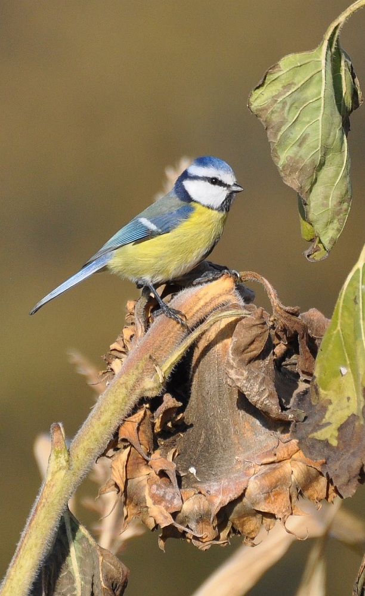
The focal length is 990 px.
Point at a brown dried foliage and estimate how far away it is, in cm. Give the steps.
Position in the image: (220, 423)
Endpoints: (182, 537), (263, 280)
Apparent size = sqrt((263 - 182)**2 + (537 - 280)**2) = 269 px
Real size ~ 11.7 cm
Depth = focal length * real size / apparent size = 990 * 11.7 / 269 = 43.1 cm
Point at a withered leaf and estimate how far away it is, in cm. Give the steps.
Position in the image: (255, 365)
Endpoints: (243, 319), (271, 417)
Apparent size = sqrt((271 - 243)**2 + (417 - 319)**2) = 102 px
Real size ~ 4.3 cm
Depth = focal length * real size / apparent size = 990 * 4.3 / 102 = 41.7 cm
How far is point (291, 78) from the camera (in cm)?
43.3
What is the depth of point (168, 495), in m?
0.42
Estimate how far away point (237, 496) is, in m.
0.42
